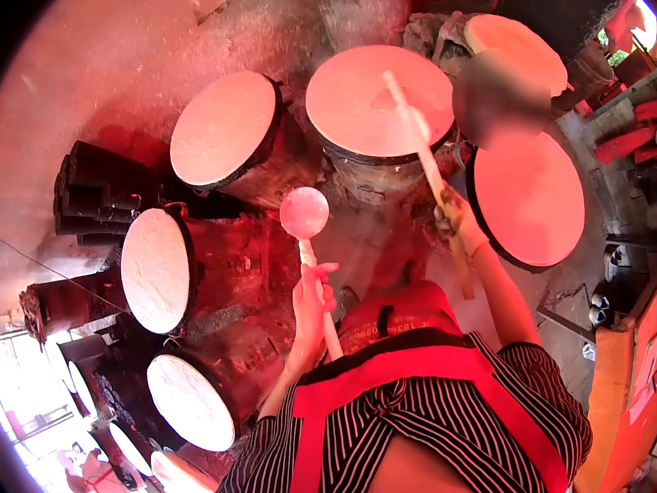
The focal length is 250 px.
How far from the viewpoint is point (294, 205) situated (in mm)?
480

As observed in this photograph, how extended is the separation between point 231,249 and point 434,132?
74.3 cm

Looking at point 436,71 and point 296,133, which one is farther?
point 296,133

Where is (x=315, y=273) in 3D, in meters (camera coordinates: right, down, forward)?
(-0.022, 0.044, 0.415)

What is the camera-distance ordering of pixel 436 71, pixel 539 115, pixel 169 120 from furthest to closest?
pixel 169 120 > pixel 539 115 > pixel 436 71

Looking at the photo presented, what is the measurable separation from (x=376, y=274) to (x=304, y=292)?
103.6 centimetres

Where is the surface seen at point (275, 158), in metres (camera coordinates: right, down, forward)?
(-0.157, -0.253, 0.693)

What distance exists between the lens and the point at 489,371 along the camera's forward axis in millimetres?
209

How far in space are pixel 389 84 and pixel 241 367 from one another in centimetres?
97.5

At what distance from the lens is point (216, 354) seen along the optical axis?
75.9 cm

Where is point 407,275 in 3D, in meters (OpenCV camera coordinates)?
(0.410, 0.152, 1.264)

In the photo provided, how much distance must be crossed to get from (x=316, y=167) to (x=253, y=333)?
749 mm

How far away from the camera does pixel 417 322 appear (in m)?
0.429

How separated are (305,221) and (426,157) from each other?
0.295 m

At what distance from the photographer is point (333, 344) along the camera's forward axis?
0.375m

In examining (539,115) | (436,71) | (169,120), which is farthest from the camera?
(169,120)

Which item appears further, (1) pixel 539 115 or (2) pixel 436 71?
(1) pixel 539 115

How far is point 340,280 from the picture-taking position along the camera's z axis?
1.459 m

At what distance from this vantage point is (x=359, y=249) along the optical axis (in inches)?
55.21

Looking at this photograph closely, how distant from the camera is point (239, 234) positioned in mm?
967

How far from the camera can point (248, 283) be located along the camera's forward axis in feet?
3.208

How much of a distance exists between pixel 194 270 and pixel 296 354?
43.1 cm
